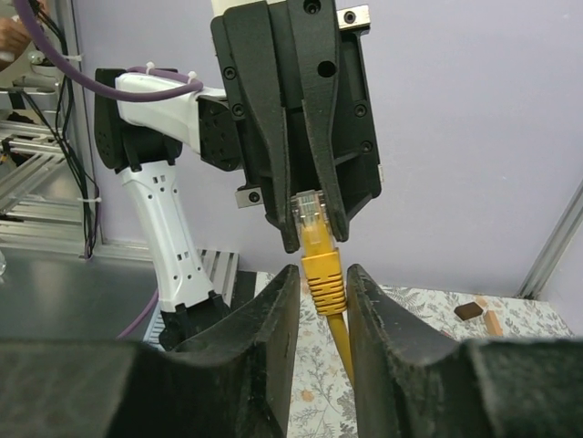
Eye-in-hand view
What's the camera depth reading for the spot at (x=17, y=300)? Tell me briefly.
From the viewpoint of this photo, the spot at (x=17, y=300) is 700mm away.
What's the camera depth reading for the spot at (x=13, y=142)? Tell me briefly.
From the viewpoint of this photo, the spot at (x=13, y=142) is 1165mm away.
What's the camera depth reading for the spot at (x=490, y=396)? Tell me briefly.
From the viewpoint of this photo, the spot at (x=490, y=396) is 30mm away.
